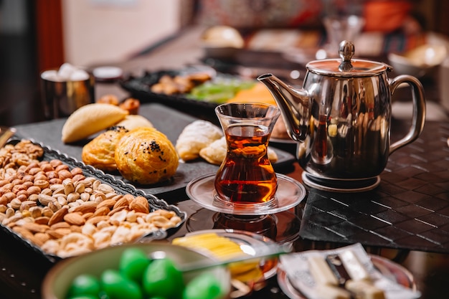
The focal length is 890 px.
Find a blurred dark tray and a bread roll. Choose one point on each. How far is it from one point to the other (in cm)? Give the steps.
Blurred dark tray: pixel (160, 122), depth ≈ 116.9 cm
Bread roll: pixel (90, 121), depth ≈ 106.1 cm
Difference in the image plane ≈ 7.5 cm
Depth difference = 116.9 - 106.1 = 10.8 cm
Straight-line distance = √(difference in the image plane² + depth difference²) = √(7.5² + 10.8²) = 13.1 cm
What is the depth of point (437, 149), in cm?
108.9
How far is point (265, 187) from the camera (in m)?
0.856
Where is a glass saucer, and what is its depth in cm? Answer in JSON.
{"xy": [276, 205], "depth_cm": 85.0}
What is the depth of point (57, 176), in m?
0.909
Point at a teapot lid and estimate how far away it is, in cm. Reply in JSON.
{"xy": [347, 64], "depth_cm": 90.7}
